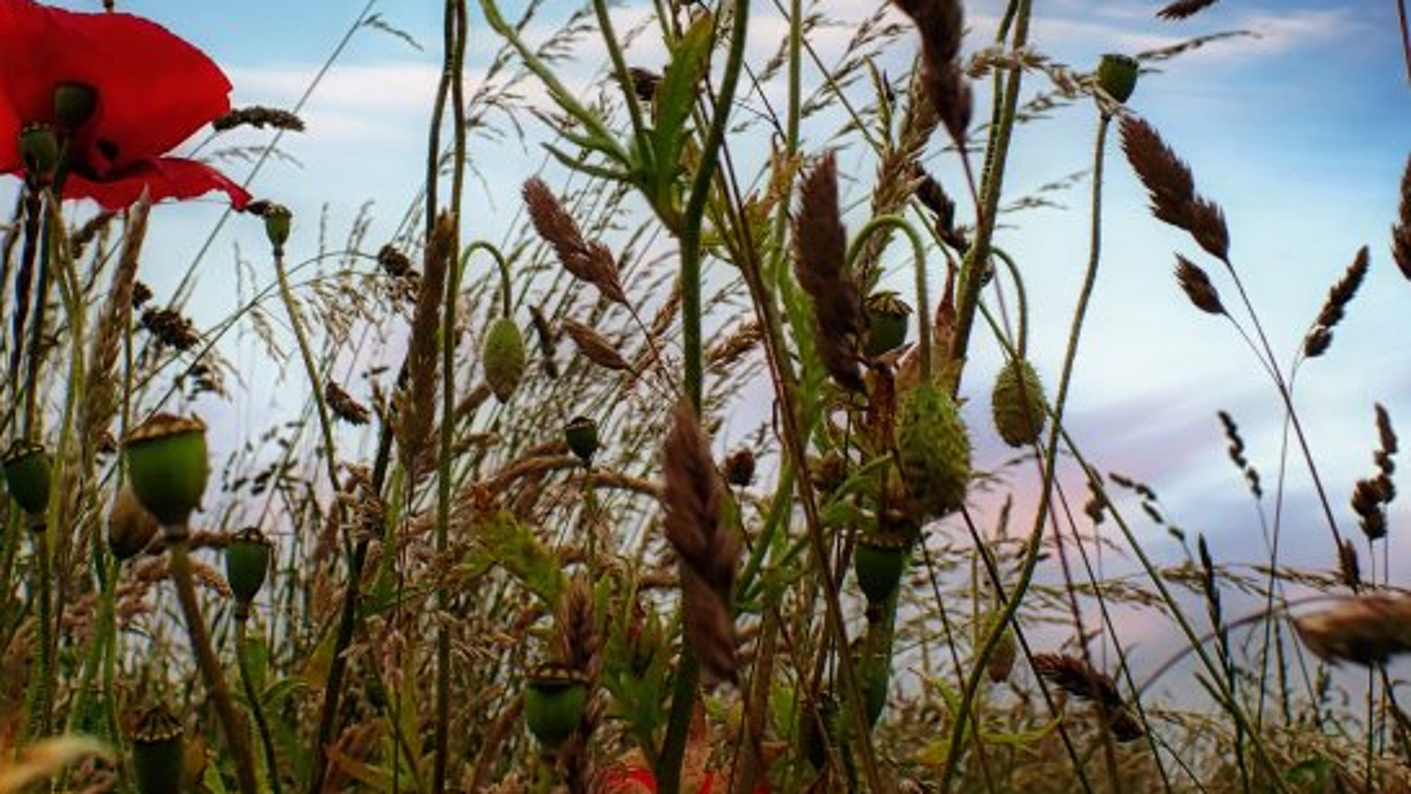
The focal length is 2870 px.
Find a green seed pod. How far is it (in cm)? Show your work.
Location: (931, 451)
Edge pixels: (923, 384), (939, 513)
Size in the image = √((939 - 923)² + (513 - 384)²) = 130 px
Real size ≈ 2.1 cm
Distance from the camera = focal length · real size / size in the image = 2870 · 2.1 / 130 = 46.4 cm
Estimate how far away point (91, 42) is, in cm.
59.9
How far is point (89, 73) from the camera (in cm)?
60.4
